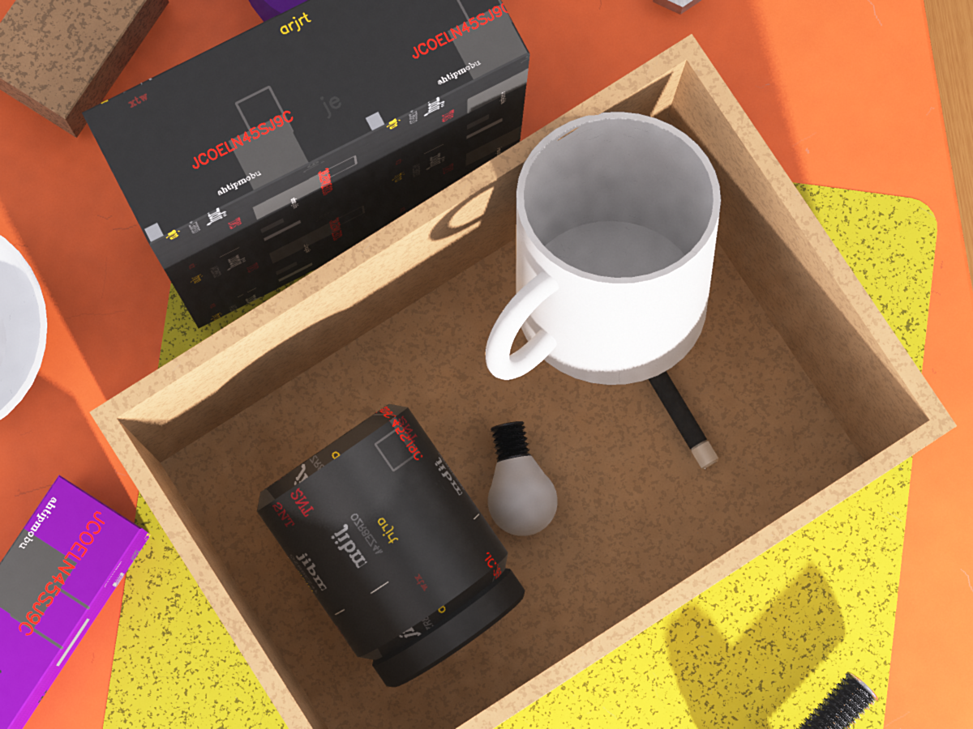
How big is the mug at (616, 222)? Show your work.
Physical span ≈ 11.9 cm
Endpoints: (586, 381), (637, 114)
Span in the image = √((637 - 586)² + (381 - 114)²) = 272 px
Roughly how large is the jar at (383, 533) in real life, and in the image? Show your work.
Physical span ≈ 10.4 cm
Endpoints: (324, 447), (462, 647)
Span in the image = √((462 - 324)² + (647 - 447)²) = 243 px
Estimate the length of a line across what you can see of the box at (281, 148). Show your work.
Physical span ≈ 17.3 cm
Endpoints: (138, 221), (517, 29)
Span in the image = √((517 - 138)² + (221 - 29)²) = 425 px
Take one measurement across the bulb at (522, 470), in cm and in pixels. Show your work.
Physical span ≈ 5.4 cm
Endpoints: (522, 421), (522, 535)
Span in the image = 535 - 421 = 114 px
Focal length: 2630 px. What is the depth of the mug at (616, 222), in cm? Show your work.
Distance from the camera = focal length × physical span / span in the image = 2630 × 11.9 / 272 = 115.1 cm
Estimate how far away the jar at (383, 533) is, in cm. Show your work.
Distance from the camera = focal length × physical span / span in the image = 2630 × 10.4 / 243 = 112.6 cm
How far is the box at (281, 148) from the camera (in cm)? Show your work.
Distance from the camera = focal length × physical span / span in the image = 2630 × 17.3 / 425 = 107.1 cm
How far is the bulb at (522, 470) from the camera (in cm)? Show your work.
Distance from the camera = focal length × physical span / span in the image = 2630 × 5.4 / 114 = 124.6 cm
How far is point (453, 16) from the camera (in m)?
1.076
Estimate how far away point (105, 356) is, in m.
1.266
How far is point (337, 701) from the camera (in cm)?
124.0
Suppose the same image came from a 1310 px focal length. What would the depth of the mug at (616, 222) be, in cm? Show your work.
Distance from the camera = focal length × physical span / span in the image = 1310 × 11.9 / 272 = 57.3 cm
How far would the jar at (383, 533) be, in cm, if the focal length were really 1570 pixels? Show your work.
Distance from the camera = focal length × physical span / span in the image = 1570 × 10.4 / 243 = 67.2 cm
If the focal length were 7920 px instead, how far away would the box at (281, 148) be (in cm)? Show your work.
Distance from the camera = focal length × physical span / span in the image = 7920 × 17.3 / 425 = 322.4 cm
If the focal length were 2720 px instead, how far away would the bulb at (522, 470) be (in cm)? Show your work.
Distance from the camera = focal length × physical span / span in the image = 2720 × 5.4 / 114 = 128.8 cm
